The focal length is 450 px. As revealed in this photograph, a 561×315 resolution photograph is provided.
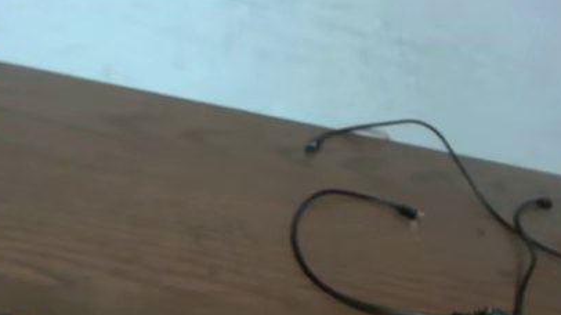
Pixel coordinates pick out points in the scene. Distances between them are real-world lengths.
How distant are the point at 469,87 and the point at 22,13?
60.3cm

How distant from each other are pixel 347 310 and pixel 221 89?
13.99 inches

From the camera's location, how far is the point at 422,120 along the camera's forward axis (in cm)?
69.3

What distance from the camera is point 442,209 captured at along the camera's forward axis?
55.5cm

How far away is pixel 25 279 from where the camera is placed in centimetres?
28.0

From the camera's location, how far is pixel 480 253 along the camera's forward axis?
1.612ft

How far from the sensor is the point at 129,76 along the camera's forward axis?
572 mm

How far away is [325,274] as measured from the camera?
38.2 centimetres

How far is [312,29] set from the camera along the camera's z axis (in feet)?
1.94

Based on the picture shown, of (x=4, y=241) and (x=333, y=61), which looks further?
(x=333, y=61)

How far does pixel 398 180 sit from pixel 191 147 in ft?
0.88

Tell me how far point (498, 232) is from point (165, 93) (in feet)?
1.48

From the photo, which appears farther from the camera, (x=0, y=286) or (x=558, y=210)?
(x=558, y=210)

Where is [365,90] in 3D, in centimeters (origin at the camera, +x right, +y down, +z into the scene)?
(11.9, -9.4, 65.0)

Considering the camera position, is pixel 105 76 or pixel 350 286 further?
pixel 105 76

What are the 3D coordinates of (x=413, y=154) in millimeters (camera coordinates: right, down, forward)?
(196, -4, 680)

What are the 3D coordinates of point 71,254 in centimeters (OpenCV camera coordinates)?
(-15.1, 7.0, 31.1)

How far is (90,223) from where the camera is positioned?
34.5cm

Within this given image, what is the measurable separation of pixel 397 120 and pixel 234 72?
0.26m

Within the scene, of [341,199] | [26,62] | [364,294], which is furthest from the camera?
[26,62]

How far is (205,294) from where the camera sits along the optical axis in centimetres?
31.9

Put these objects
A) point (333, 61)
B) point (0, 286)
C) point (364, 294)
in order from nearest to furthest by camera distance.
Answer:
point (0, 286) < point (364, 294) < point (333, 61)

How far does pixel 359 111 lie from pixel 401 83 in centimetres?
6.9
